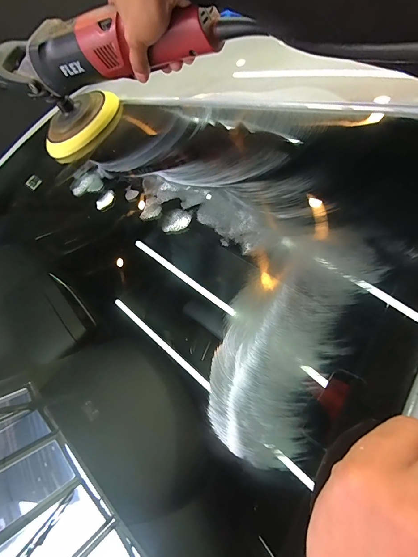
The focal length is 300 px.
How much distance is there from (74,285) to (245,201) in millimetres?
1360

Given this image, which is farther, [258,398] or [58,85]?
[58,85]

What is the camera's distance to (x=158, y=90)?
0.53m

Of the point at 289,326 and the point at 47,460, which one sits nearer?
the point at 289,326

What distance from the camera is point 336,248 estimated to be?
224 millimetres

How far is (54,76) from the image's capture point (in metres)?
0.43

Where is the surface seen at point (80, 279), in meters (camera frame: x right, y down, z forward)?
(-0.636, 0.007, 1.486)

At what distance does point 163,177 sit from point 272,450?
290 millimetres

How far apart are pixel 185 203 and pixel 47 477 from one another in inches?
94.67

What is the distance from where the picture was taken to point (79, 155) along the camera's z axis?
54.9 centimetres

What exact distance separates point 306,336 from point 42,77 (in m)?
0.51

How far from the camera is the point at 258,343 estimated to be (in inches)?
8.30

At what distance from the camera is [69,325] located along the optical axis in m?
0.57

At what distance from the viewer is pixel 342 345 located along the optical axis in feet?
0.63

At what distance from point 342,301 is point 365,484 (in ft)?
0.39

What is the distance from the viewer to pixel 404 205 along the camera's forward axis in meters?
0.28

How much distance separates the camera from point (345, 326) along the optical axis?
0.20 m

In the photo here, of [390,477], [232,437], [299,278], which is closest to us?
[390,477]

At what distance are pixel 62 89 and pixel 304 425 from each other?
20.87 inches

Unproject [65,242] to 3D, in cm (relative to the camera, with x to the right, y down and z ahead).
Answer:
(-68.9, -17.1, 144.0)

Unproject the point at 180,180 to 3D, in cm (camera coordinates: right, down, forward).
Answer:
(-3.1, -10.6, 33.3)

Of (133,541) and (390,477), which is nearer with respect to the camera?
(390,477)

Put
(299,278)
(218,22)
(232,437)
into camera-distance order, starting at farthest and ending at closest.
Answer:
(218,22), (299,278), (232,437)
